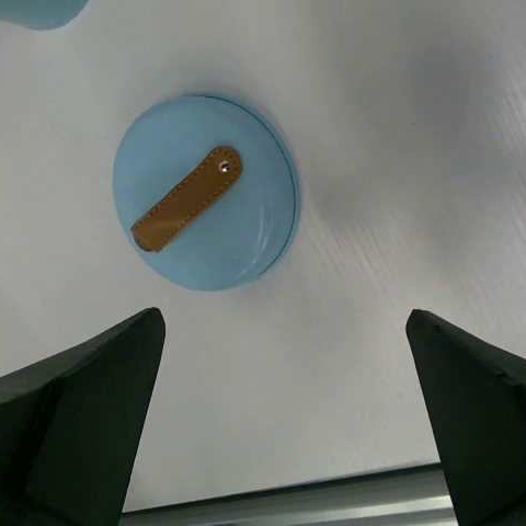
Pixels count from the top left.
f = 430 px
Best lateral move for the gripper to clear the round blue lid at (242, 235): right.
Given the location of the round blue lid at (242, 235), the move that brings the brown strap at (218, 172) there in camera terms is 0.4 inches right, 1.1 inches down and 0.6 inches forward.
